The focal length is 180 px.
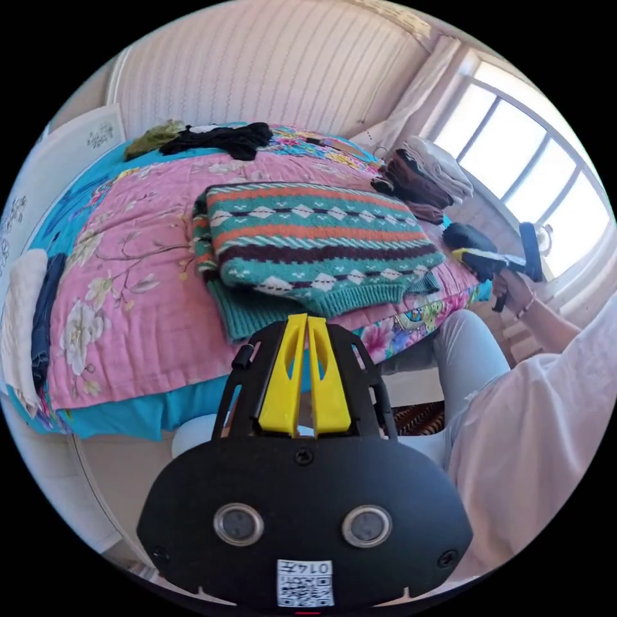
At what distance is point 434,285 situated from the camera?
13.97 inches

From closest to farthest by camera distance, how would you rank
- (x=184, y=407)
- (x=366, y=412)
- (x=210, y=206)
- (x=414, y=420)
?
(x=366, y=412) < (x=184, y=407) < (x=210, y=206) < (x=414, y=420)

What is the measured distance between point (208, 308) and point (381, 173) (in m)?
0.854

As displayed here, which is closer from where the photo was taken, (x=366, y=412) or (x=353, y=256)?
(x=366, y=412)

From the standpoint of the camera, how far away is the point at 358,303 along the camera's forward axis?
258mm

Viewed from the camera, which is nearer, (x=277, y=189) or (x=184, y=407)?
(x=184, y=407)

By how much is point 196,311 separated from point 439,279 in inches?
21.50

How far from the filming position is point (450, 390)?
303mm

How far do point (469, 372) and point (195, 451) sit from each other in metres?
0.438

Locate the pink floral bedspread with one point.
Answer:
(116,308)

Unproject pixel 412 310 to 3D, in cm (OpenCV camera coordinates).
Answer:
(21.5, -1.1, 34.6)

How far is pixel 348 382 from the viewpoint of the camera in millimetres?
76

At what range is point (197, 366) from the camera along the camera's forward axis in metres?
0.189

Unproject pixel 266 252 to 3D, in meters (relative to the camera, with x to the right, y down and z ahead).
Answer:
(-0.054, -0.076, 0.209)

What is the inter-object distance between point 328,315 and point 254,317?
94mm

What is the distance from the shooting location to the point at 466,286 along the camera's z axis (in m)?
0.470

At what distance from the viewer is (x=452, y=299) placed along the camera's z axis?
42.8 centimetres

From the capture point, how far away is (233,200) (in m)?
0.229
